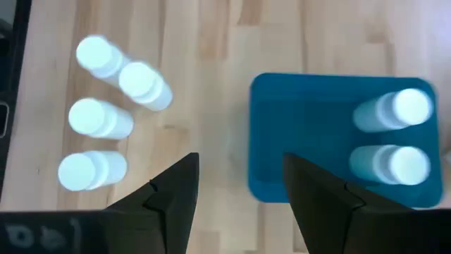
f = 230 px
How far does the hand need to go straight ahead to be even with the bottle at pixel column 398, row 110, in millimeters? Approximately 120 mm
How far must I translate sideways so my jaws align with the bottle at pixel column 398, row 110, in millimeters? Right: 161 mm
